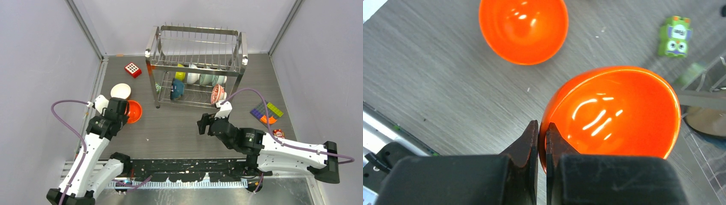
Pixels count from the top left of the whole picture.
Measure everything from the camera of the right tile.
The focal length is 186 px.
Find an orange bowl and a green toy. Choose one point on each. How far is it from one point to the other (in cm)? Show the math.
Orange bowl: at (615, 115), depth ≈ 17.4 cm
Green toy: at (674, 36), depth ≈ 33.0 cm
Gap across the image ≈ 21.3 cm
Depth gap = 33.0 - 17.4 = 15.6 cm
Distance = √(gap across the image² + depth gap²) = √(21.3² + 15.6²) = 26.4 cm
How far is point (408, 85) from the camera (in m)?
0.261
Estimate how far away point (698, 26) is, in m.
0.360
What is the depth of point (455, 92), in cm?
27.7
